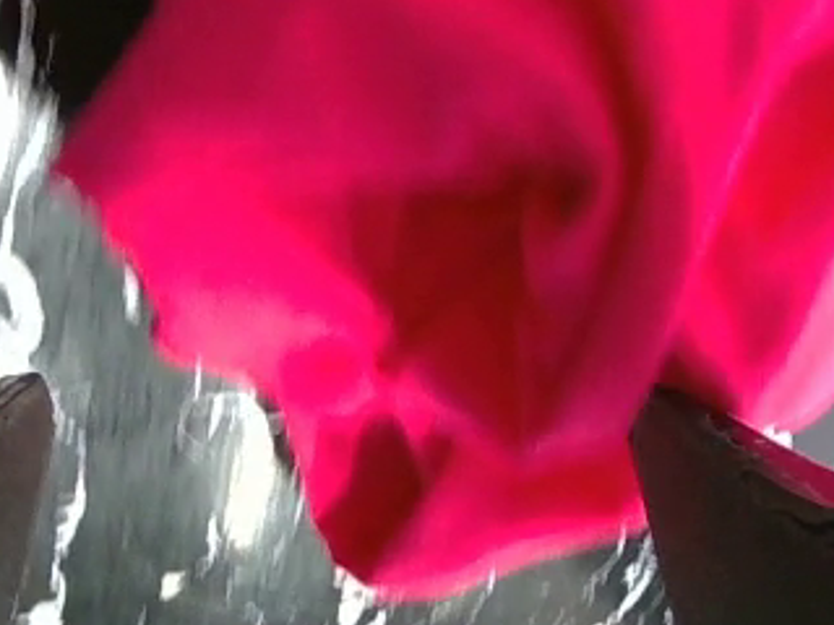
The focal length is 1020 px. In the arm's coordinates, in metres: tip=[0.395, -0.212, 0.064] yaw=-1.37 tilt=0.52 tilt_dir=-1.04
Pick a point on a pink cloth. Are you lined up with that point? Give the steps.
Pink cloth: at (684, 14)
Spot straight below the gripper: (303, 353)
Gap right in the image ≈ 0.039 m
Gap up in the image ≈ 0.059 m
Image right, in the arm's axes = (cos(yaw), sin(yaw)) = (cos(-1.37), sin(-1.37)) = (0.199, -0.980)
Image up, in the arm's axes = (-sin(yaw), cos(yaw)) = (0.980, 0.199)
Move = gap right × image right + gap up × image up = 0.039 × (0.199, -0.980) + 0.059 × (0.980, 0.199) = (0.066, -0.026) m
Goal = tip + move = (0.395, -0.212) + (0.066, -0.026) = (0.461, -0.238) m
Distance to move = √(0.066² + (-0.026)²) = 0.071 m
Lined up (within 0.02 m)? 0.071 ≥ 0.02, so no
